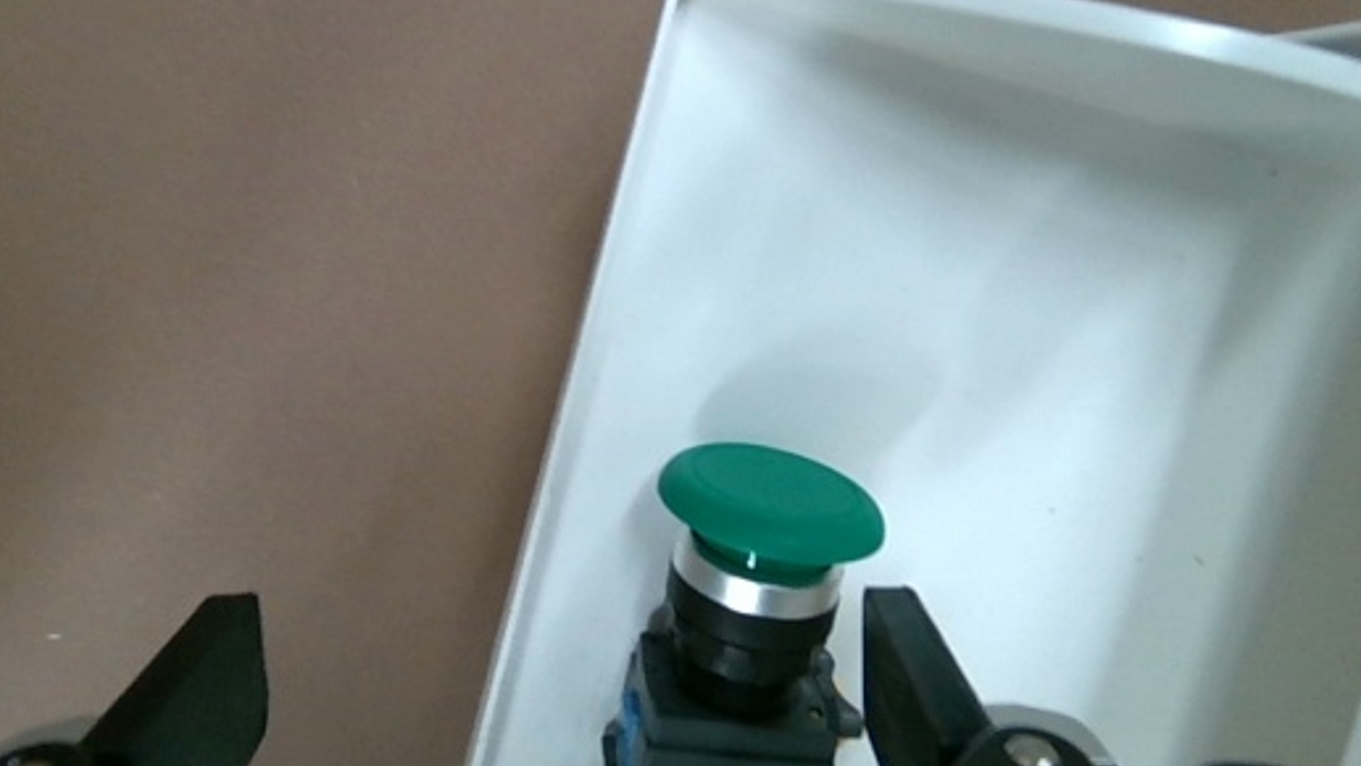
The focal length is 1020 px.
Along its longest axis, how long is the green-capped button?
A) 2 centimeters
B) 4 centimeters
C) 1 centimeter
B
